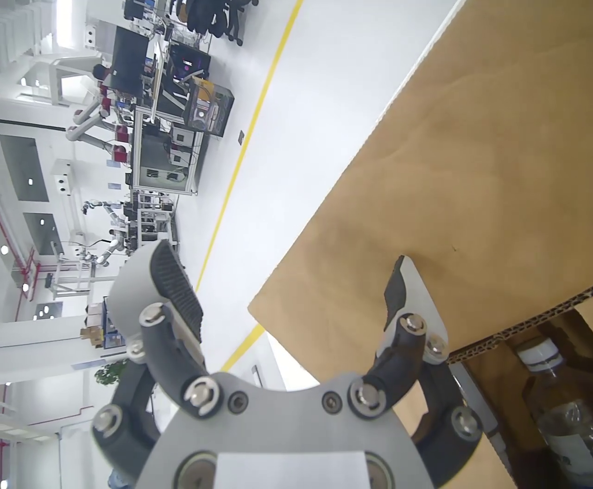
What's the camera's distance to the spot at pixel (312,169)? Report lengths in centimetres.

around 134.8 centimetres

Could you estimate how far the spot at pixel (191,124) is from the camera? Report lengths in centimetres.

around 240.7 centimetres

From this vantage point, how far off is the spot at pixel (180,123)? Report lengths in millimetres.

around 2713 millimetres

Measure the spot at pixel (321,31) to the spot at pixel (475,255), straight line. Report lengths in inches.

around 68.4 inches

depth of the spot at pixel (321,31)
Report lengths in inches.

around 49.4 inches

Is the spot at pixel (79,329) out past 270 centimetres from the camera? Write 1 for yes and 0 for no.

1

